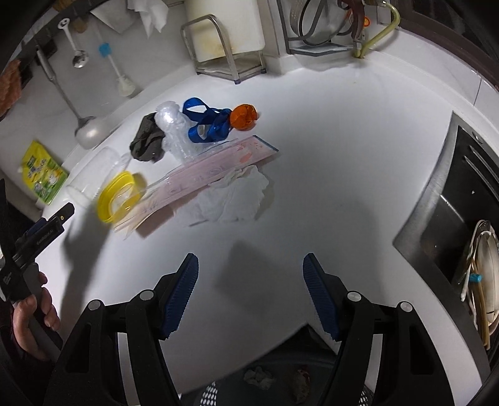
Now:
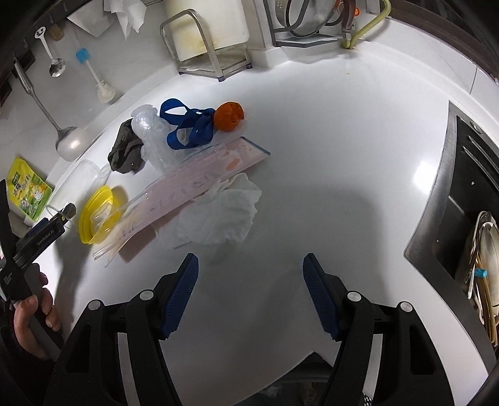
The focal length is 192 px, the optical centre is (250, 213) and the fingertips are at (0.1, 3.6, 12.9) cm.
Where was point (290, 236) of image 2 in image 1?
[292, 219]
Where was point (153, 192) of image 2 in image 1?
[173, 178]
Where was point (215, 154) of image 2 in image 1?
[230, 148]
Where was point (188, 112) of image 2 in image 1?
[207, 111]
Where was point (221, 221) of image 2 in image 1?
[233, 202]
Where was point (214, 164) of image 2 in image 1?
[228, 157]
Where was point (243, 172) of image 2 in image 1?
[254, 165]
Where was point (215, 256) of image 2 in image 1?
[225, 232]
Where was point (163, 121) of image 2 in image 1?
[185, 116]
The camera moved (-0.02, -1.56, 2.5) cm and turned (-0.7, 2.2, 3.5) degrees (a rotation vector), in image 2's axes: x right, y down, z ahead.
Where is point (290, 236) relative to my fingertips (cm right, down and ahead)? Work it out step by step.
In image 1: (292, 219)
Lens distortion: small
Without the rotation = (292, 219) rotated by (0.7, -2.2, -3.5) degrees = (285, 214)
Shift in y = 214 − 236 = -22 px
Pixels from centre = 214 − 213 = 1 px
Depth = (focal length × move down − pixels from centre × move ahead) ÷ shift = (192 × (-1.56) − 1 × 2.5) ÷ (-22) = (-299.52 − 2.5) ÷ (-22) = -302.02 ÷ (-22) = 13.7 cm
Right of the camera = (x − centre x) × depth ÷ focal length = (290 − 250) × 13.7 ÷ 192 = 2.9 cm
Down from the camera = (y − centre y) × depth ÷ focal length = (236 − 213) × 13.7 ÷ 192 = 1.6 cm
Offset = (right, down, depth) − fingertips = (2.9, 1.6, 13.7) − (0.1, 3.6, 12.9) = (2.8, -2.0, 0.8) cm
Would the fingertips close on that exact spot? maybe
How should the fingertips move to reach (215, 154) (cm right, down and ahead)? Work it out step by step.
In image 1: (230, 148)
Lens distortion: small
Without the rotation = (230, 148) rotated by (0.7, -2.2, -3.5) degrees = (218, 147)
Shift in y = 147 − 154 = -7 px, too small to triangulate
Depth by eye ≈ 18.2 cm
Right of the camera ≈ -3.4 cm
Down from the camera ≈ -5.9 cm
Offset = (right, down, depth) − fingertips = (-3.4, -5.9, 18.2) − (0.1, 3.6, 12.9) = (-3.5, -9.5, 5.3) cm
Would the fingertips close on that exact spot? no
